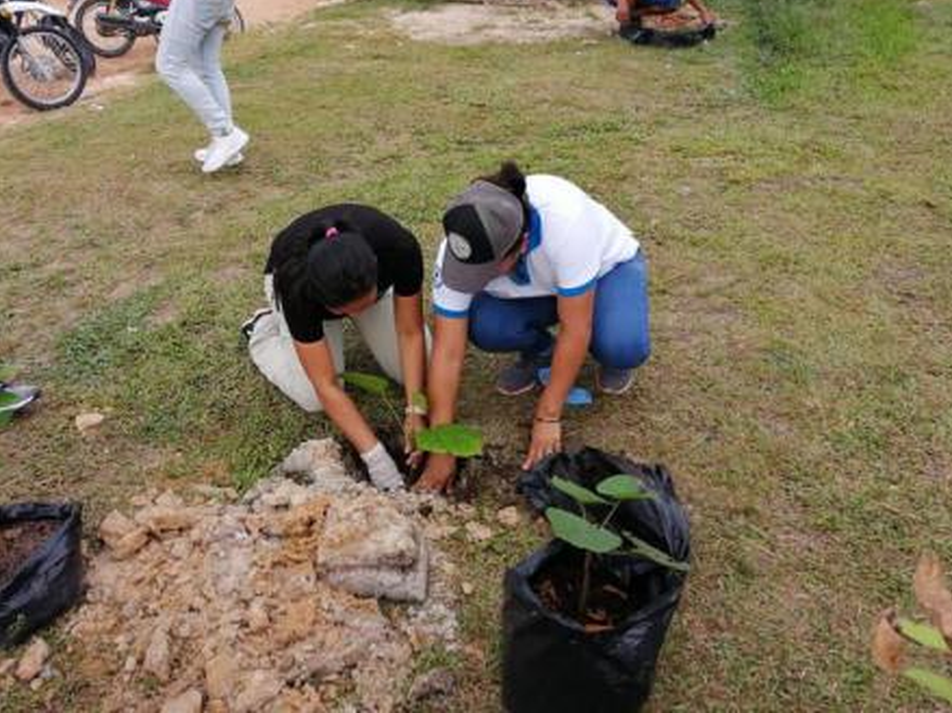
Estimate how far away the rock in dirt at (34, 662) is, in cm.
190.8
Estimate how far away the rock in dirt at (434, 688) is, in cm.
181.6
